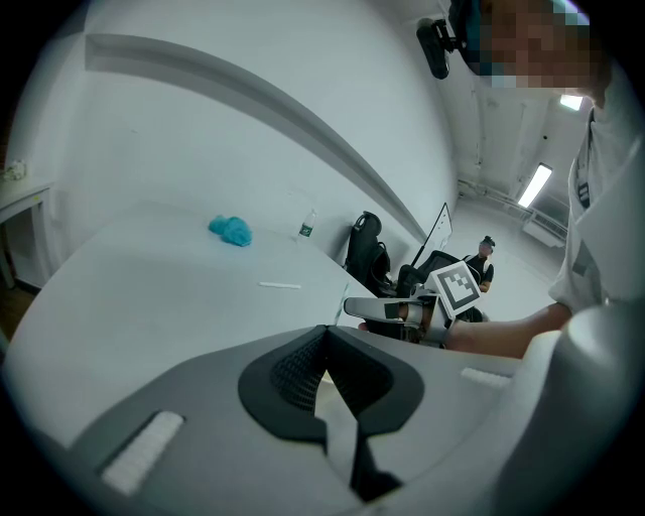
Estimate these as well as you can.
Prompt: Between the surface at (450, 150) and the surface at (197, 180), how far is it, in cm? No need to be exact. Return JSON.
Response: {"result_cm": 327}

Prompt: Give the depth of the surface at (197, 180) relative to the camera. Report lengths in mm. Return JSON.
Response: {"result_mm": 625}

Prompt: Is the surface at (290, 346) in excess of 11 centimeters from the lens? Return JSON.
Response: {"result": false}

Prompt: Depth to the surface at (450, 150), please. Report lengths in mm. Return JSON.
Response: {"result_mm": 1766}

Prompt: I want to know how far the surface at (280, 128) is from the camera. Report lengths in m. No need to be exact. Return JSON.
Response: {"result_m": 0.73}

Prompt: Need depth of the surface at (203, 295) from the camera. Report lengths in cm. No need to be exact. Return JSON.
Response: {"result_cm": 26}

